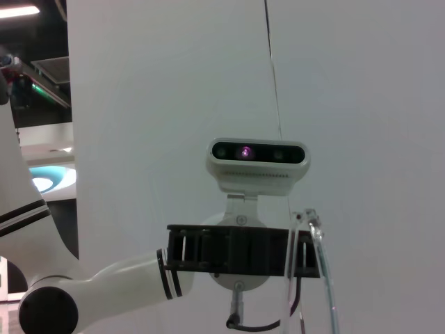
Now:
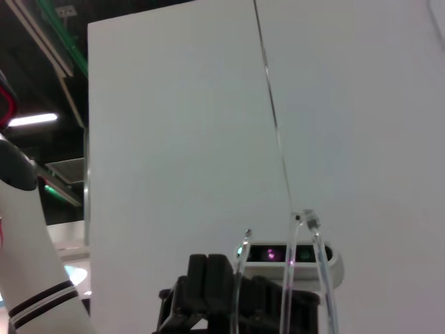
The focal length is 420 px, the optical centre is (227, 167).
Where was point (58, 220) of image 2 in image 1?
[48, 121]
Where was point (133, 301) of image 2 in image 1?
[118, 210]
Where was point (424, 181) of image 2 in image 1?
[414, 100]
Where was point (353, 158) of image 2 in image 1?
[345, 73]
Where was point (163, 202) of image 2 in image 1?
[146, 113]
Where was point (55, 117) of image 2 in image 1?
[37, 10]
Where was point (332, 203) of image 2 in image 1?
[318, 120]
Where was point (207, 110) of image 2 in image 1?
[193, 15]
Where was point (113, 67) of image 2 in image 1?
out of view
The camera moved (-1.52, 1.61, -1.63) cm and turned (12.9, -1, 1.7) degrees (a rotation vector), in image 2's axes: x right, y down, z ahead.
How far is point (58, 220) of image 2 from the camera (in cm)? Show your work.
Same point in image 1: (48, 121)
Lens distortion: small
Corrected for the turn = (48, 121) rotated by (-12.9, 1, -1.7) degrees = (56, 221)
Parallax in x = 56 - 58 = -2 px, too small to triangulate
Depth: about 541.1 cm
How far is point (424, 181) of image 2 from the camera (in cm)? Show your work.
Same point in image 1: (414, 100)
Lens distortion: small
Corrected for the turn = (414, 100) rotated by (-12.9, 1, -1.7) degrees = (420, 189)
Parallax in y = 189 - 181 = 8 px, too small to triangulate
Depth: about 79.7 cm
